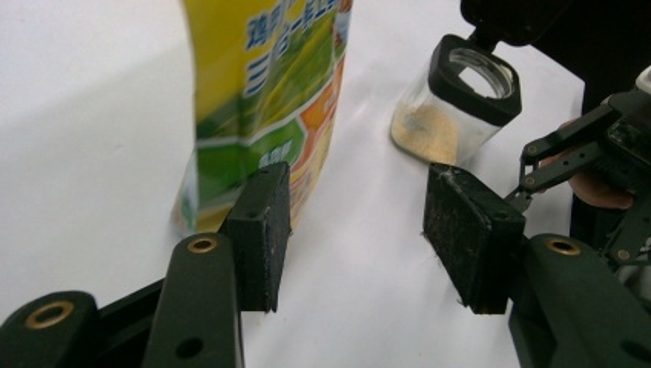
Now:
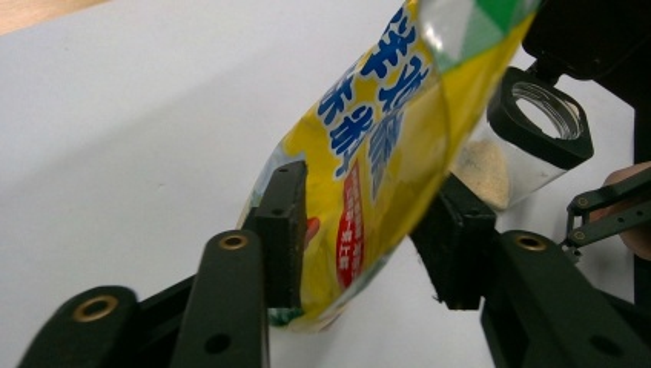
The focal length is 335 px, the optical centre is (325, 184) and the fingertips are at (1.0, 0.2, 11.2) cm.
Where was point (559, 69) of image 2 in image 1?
[497, 37]
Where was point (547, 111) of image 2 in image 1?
[485, 74]
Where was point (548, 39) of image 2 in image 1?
[484, 7]
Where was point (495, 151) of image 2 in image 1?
[439, 115]
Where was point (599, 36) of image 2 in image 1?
[527, 3]
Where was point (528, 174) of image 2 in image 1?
[470, 134]
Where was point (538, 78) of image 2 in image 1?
[477, 46]
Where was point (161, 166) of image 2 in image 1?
[118, 131]
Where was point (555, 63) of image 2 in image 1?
[492, 31]
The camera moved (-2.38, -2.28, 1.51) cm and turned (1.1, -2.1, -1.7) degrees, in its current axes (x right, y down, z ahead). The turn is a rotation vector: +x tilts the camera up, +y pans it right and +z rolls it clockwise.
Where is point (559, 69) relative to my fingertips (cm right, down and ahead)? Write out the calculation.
Match in image 1: (497, 37)
Lens distortion: small
With the camera's turn undone = (497, 37) rotated by (-1.1, 2.1, 1.7) degrees = (516, 47)
Disparity in x = 516 - 559 = -43 px
Pixels from centre = 516 - 325 = 191 px
Depth = (focal length * move right - pixels from centre * move ahead) / disparity = (335 * (-2.38) - 191 * 1.51) / (-43) = (-797.3 - 288.41) / (-43) = -1085.71 / (-43) = 25.2 cm
Right of the camera ≈ 17.9 cm
Down from the camera ≈ -8.7 cm
From the fingertips = (right, down, depth) - fingertips = (17.9, -8.7, 25.2) - (1.0, 0.2, 11.2) = (16.9, -8.9, 14.0) cm
If I closed now, would that point be between the fingertips? no
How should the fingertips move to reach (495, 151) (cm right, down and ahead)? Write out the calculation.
Match in image 1: (439, 115)
Lens distortion: small
With the camera's turn undone = (439, 115) rotated by (-1.1, 2.1, 1.7) degrees = (454, 124)
Disparity in x = 454 - 495 = -41 px
Pixels from centre = 454 - 325 = 129 px
Depth = (focal length * move right - pixels from centre * move ahead) / disparity = (335 * (-2.38) - 129 * 1.51) / (-41) = (-797.3 - 194.79) / (-41) = -992.09 / (-41) = 24.2 cm
Right of the camera = (x - centre x) * depth / focal length = (495 - 325) * 24.2 / 335 = 12.3 cm
Down from the camera = (y - centre y) * depth / focal length = (151 - 184) * 24.2 / 335 = -2.4 cm
From the fingertips = (right, down, depth) - fingertips = (12.3, -2.4, 24.2) - (1.0, 0.2, 11.2) = (11.3, -2.6, 13.0) cm
If I closed now, would that point be between the fingertips? no
